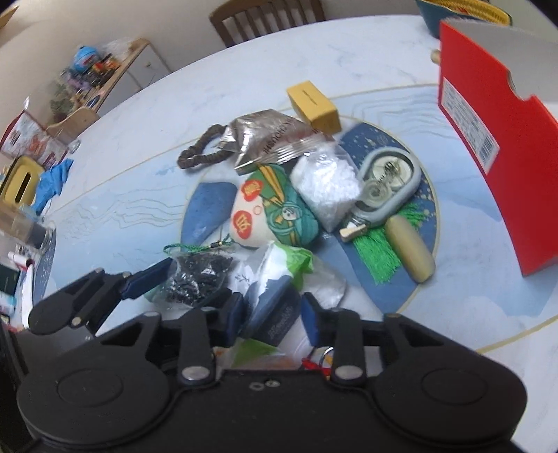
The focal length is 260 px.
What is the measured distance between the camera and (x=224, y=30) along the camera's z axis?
80.4 centimetres

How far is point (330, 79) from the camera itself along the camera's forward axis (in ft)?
0.97

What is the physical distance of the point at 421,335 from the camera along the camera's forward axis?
0.07 meters

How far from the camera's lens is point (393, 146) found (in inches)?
8.80

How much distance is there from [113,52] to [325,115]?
1153 millimetres

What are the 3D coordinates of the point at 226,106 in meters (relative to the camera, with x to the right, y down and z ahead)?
(-0.069, -0.193, 0.343)

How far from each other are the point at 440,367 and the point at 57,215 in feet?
2.18

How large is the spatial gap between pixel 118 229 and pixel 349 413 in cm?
35.8

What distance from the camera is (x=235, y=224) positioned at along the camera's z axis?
204 mm

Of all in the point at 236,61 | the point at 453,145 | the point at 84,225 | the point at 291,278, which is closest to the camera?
the point at 291,278

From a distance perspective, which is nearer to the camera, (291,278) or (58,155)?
(291,278)

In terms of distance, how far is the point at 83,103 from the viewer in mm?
730

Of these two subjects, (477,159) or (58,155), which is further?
(58,155)

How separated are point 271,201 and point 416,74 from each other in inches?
10.98

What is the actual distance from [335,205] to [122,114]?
59.4cm

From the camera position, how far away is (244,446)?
0.04 m

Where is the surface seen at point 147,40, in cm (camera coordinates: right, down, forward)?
(-58.9, -92.4, 84.3)

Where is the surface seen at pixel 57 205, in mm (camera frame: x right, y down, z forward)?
(-514, -77, 456)

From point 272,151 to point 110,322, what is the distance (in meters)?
0.26

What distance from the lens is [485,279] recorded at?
14.9 cm

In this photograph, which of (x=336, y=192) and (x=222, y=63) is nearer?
(x=336, y=192)

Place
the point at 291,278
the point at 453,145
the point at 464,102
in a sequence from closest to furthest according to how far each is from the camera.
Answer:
the point at 291,278 < the point at 464,102 < the point at 453,145

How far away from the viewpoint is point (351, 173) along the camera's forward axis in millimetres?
182
